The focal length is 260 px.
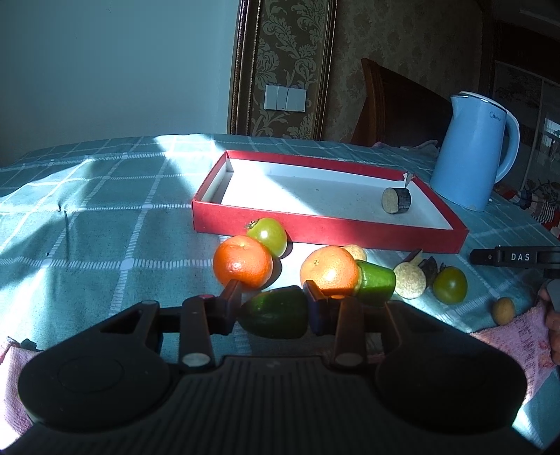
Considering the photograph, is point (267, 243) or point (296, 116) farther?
point (296, 116)

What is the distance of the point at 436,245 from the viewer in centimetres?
25.4

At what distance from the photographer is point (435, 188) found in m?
0.47

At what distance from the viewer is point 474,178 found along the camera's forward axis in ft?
1.30

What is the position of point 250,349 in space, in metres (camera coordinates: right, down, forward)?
(-0.014, 0.079, 0.147)

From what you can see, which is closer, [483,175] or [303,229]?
[303,229]

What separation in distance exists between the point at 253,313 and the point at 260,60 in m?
0.86

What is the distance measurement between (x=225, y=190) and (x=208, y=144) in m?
0.25

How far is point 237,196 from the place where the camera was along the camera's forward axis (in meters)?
0.33

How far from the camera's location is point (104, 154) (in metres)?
0.42

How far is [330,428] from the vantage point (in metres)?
0.04

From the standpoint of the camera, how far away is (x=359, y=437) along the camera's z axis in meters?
0.03

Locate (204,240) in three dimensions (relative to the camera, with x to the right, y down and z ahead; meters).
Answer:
(-0.065, 0.018, 0.241)

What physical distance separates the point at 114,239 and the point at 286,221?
0.554 feet

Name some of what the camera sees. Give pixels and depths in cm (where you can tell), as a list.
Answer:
- red tray (326,229): 24.2 cm
- dark green cucumber chunk (277,312): 12.7 cm
- teal checked tabletop (105,224): 24.1 cm
- green tomato (268,235): 21.3 cm
- small tan fruit (503,310)

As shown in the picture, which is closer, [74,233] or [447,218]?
[74,233]

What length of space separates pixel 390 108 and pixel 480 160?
82.8 cm

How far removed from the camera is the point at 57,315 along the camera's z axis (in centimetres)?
13.2
